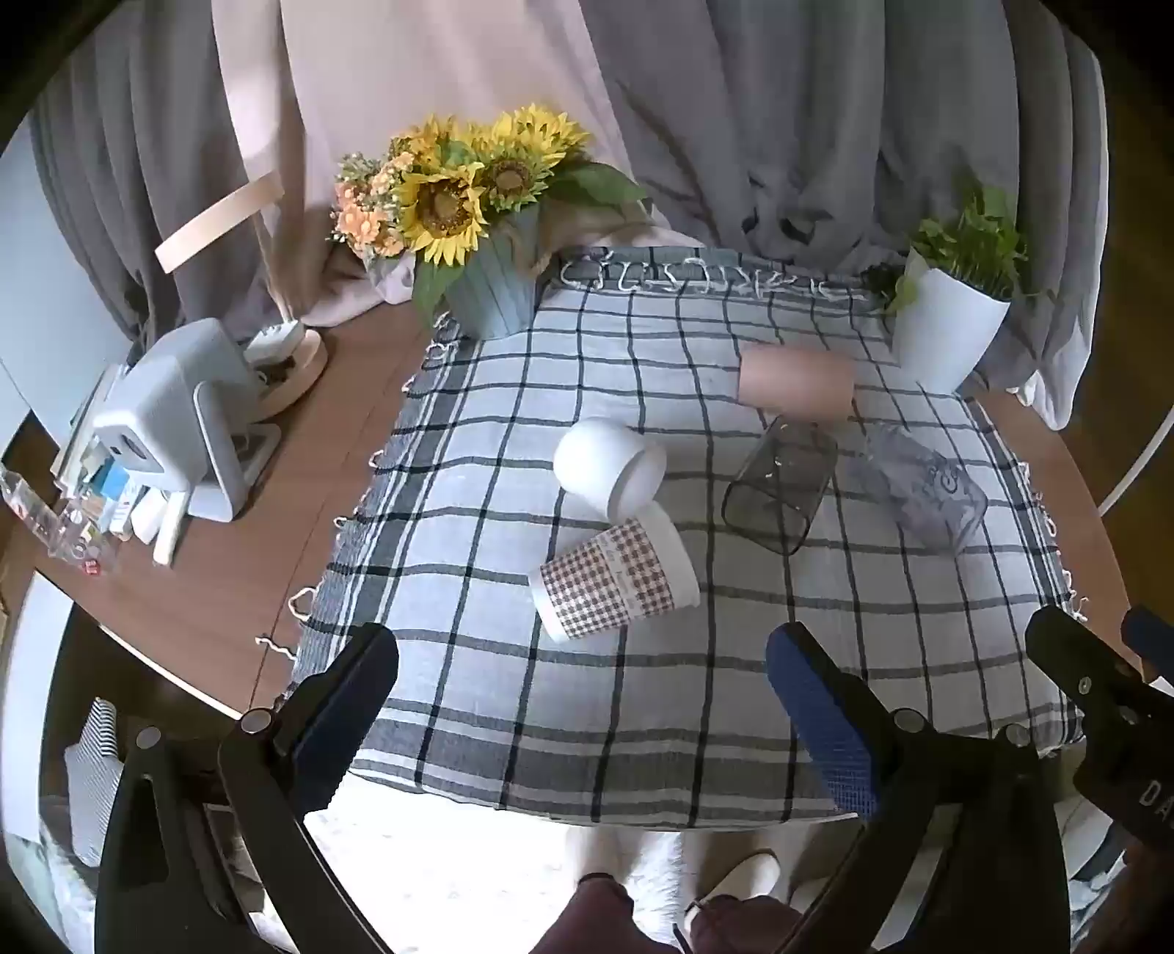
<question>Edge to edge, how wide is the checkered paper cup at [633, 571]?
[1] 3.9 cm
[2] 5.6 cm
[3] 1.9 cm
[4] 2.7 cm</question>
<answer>[2]</answer>
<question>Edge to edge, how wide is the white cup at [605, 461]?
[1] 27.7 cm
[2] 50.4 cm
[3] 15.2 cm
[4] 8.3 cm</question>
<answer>[4]</answer>
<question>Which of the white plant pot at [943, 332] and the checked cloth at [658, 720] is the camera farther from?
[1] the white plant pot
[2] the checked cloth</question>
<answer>[1]</answer>
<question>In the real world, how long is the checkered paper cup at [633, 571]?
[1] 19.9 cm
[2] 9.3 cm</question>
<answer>[2]</answer>
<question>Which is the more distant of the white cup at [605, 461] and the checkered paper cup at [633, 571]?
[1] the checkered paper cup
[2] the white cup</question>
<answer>[2]</answer>
